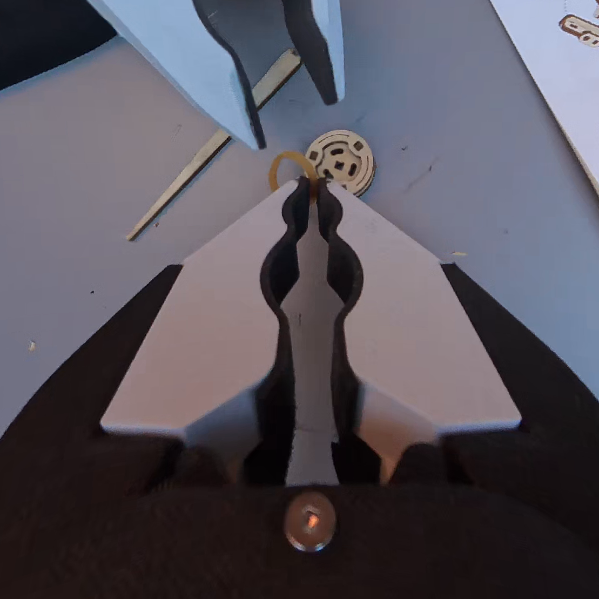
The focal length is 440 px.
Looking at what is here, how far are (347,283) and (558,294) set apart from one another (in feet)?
0.28

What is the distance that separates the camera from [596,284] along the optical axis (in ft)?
0.46

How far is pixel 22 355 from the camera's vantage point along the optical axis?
0.663ft

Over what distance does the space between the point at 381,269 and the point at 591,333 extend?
0.305ft

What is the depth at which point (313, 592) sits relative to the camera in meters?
0.05

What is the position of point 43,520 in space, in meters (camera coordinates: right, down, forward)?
(-0.031, 0.026, 0.061)

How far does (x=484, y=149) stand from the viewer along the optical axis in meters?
0.15

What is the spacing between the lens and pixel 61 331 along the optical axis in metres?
0.20

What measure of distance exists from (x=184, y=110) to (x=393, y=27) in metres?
0.09

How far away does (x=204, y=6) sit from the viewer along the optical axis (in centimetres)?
17.3

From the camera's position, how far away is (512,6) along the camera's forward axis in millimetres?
140

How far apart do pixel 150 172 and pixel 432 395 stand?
0.16m

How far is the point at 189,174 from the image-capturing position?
176mm

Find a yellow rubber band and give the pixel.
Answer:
(286, 166)

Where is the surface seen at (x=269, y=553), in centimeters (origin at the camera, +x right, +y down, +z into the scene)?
(-0.3, 2.7, 5.4)
